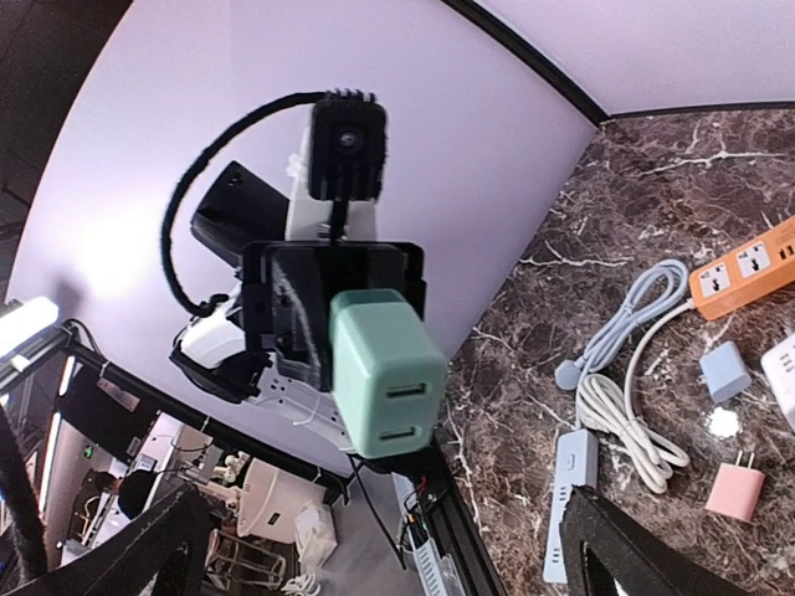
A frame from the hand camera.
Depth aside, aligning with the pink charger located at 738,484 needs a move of 28.6 cm right and 15.2 cm down.
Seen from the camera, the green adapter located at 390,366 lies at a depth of 11.6 cm.
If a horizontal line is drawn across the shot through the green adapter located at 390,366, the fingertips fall below it.
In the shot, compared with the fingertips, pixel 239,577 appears lower.
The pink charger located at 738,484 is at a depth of 24.0 cm.
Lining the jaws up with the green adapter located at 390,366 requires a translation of 0.1 cm right and 2.1 cm up.
